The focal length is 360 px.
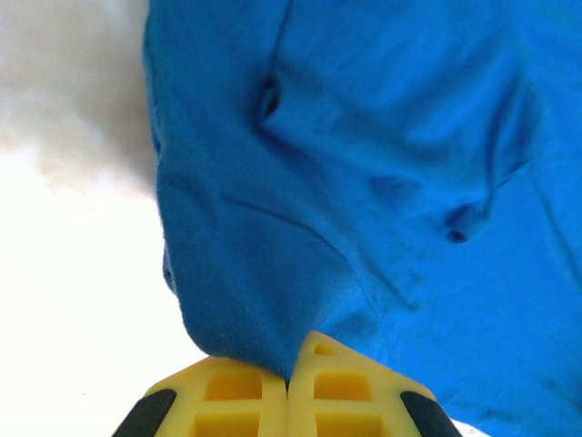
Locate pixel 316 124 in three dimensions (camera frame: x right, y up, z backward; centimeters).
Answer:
(1.4, 4.2, -15.5)

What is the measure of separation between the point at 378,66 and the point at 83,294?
0.162m

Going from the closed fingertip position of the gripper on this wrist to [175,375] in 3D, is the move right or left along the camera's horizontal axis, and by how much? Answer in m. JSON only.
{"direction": "left", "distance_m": 0.022}

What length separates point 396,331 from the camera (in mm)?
224

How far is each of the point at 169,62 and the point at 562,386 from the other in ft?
1.507

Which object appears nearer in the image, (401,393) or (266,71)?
(401,393)

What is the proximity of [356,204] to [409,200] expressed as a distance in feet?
0.102

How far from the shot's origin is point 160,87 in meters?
0.125

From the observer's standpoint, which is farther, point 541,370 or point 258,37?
point 541,370

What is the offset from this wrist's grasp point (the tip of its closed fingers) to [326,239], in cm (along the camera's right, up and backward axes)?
(1.8, 2.6, -6.7)

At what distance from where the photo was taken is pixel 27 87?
0.116 metres

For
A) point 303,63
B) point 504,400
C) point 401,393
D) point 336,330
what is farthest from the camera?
point 504,400

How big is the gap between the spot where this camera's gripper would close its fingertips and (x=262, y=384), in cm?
2.6

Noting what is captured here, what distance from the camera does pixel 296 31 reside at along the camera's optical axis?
0.147 metres

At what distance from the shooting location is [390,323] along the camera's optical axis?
21.8cm

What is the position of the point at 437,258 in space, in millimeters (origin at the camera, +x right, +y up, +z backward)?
(96, -23, -224)

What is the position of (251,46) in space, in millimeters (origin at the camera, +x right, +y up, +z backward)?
(-13, 70, -143)

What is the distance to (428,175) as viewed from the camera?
0.184 meters

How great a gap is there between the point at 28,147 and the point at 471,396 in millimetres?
333

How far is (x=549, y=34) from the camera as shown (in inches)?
8.19

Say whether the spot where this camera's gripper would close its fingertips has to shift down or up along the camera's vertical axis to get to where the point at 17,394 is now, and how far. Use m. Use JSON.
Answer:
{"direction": "down", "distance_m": 0.034}

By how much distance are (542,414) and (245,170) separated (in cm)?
40.1

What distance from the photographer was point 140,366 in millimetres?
160

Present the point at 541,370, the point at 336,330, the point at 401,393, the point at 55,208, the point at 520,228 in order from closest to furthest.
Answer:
the point at 401,393, the point at 55,208, the point at 336,330, the point at 520,228, the point at 541,370

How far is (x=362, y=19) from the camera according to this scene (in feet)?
0.513

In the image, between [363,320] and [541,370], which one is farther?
[541,370]
